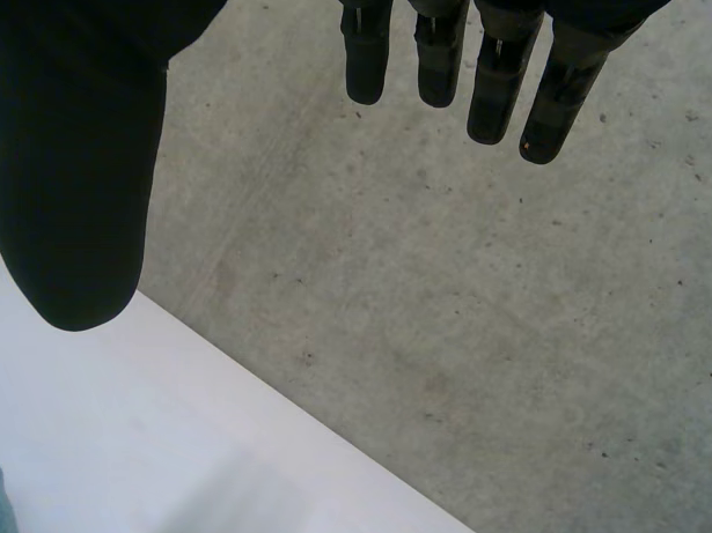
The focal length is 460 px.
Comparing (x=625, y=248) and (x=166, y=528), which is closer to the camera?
(x=166, y=528)

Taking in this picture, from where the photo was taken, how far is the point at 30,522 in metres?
0.34

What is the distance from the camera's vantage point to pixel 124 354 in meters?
0.58

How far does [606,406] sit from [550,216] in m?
0.28

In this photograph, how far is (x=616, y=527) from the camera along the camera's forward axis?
25.89 inches

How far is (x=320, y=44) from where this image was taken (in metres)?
0.67

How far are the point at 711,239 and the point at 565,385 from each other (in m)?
0.27

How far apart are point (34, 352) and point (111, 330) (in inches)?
4.75

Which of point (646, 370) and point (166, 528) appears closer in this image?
point (166, 528)

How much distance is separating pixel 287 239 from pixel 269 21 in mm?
331

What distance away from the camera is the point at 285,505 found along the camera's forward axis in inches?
19.97

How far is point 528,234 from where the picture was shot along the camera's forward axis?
2.120 feet

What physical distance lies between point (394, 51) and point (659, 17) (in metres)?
0.35

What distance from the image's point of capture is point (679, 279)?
0.62 metres

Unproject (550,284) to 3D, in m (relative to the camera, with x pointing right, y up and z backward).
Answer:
(0.274, -0.026, -0.647)

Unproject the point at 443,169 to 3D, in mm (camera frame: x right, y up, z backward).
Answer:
(126, 140, -658)

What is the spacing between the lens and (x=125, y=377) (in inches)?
21.45

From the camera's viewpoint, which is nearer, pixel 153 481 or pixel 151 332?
pixel 153 481

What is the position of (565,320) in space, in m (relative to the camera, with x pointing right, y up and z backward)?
(0.296, -0.077, -0.647)

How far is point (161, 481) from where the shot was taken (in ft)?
1.45

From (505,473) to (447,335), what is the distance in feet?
0.73
